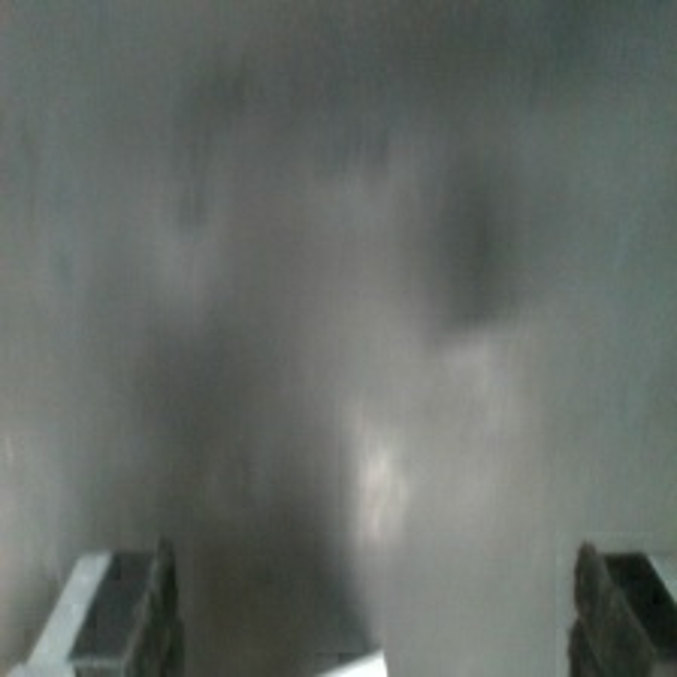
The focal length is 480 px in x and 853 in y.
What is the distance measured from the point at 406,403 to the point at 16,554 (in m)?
0.085

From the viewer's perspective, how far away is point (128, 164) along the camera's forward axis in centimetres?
8.6

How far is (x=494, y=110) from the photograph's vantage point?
0.312 feet

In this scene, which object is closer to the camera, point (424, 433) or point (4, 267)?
point (4, 267)

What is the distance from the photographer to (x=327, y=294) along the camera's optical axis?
0.098 meters

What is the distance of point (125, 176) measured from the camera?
87 millimetres

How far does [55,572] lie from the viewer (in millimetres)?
102

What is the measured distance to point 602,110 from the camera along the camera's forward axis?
99mm

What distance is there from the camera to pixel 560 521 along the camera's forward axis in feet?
0.400

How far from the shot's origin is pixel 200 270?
0.093 metres

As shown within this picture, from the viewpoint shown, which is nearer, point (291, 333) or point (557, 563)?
point (291, 333)

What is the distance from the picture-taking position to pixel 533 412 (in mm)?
113

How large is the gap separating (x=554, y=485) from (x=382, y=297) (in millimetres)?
54

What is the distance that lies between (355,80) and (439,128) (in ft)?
0.059

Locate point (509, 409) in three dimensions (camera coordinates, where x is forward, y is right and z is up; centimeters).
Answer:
(11.2, 3.9, -1.0)

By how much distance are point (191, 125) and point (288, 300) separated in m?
0.026

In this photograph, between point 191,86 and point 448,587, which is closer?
point 191,86

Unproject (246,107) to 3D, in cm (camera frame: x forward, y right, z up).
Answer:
(8.7, -1.8, 2.3)

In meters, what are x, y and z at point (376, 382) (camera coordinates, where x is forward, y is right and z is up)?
(0.105, 0.007, -0.006)

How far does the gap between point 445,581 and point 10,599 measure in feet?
0.324

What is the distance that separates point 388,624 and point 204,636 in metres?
0.045
